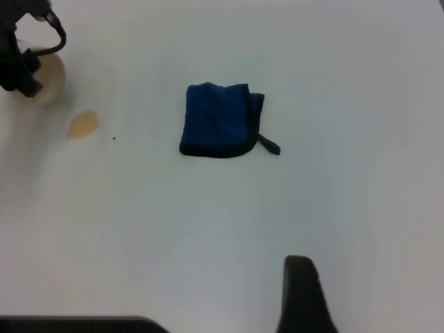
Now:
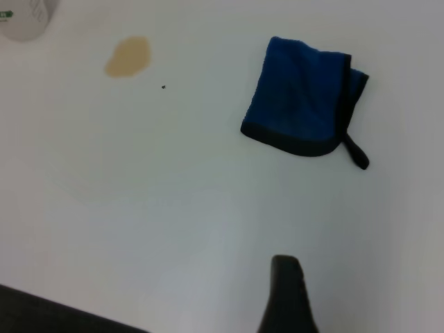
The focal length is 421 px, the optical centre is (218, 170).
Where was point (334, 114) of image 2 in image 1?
[246, 123]
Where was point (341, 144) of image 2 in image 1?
[257, 142]
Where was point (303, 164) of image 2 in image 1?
[233, 162]
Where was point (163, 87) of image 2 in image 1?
[114, 138]
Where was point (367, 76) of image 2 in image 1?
[263, 95]
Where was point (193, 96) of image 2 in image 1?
[139, 138]
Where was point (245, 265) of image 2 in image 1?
[207, 243]
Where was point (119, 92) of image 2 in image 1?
[80, 149]
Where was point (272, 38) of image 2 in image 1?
[189, 86]
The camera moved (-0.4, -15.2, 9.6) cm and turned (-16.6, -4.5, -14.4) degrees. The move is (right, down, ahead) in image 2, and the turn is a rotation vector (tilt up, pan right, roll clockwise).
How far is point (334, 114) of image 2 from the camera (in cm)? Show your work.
Same point in image 1: (246, 123)
Lens distortion: small
Corrected for the turn = (246, 123) rotated by (16.6, 4.5, 14.4) degrees = (311, 6)
Parallax in y = 6 - 114 = -108 px
Pixels from centre = 6 - 170 = -164 px
Depth = (focal length · move down - pixels from centre · move ahead) / parallax = (421 · (-15.2) - (-164) · 9.6) / (-108) = (-6399.2 - (-1574.4)) / (-108) = -4824.8 / (-108) = 44.7 cm
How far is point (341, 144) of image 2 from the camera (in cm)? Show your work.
Same point in image 1: (257, 142)
Lens distortion: small
Corrected for the turn = (257, 142) rotated by (16.6, 4.5, 14.4) degrees = (316, 30)
Parallax in y = 30 - 144 = -114 px
Pixels from centre = 30 - 170 = -140 px
Depth = (focal length · move down - pixels from centre · move ahead) / parallax = (421 · (-15.2) - (-140) · 9.6) / (-114) = (-6399.2 - (-1344)) / (-114) = -5055.2 / (-114) = 44.3 cm
